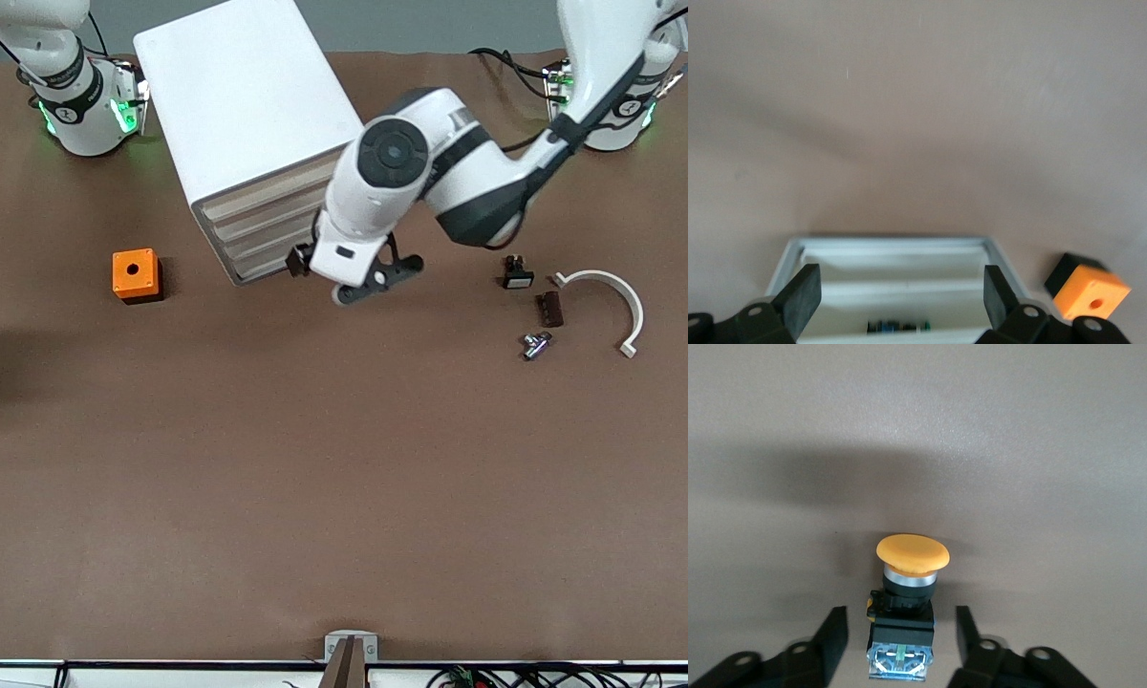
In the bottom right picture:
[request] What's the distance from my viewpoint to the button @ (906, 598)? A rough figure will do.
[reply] Approx. 15cm.
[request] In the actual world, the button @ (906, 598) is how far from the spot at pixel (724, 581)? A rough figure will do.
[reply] Approx. 11cm.
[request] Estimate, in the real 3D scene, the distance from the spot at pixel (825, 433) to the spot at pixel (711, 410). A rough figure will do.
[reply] Approx. 6cm.
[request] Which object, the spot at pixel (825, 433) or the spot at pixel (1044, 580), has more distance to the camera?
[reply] The spot at pixel (1044, 580).
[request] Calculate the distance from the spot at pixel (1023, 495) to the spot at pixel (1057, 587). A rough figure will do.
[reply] Approx. 7cm.
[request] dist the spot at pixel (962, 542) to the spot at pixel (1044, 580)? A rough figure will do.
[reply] Approx. 6cm.
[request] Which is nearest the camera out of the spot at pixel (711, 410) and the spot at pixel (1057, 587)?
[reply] The spot at pixel (711, 410).
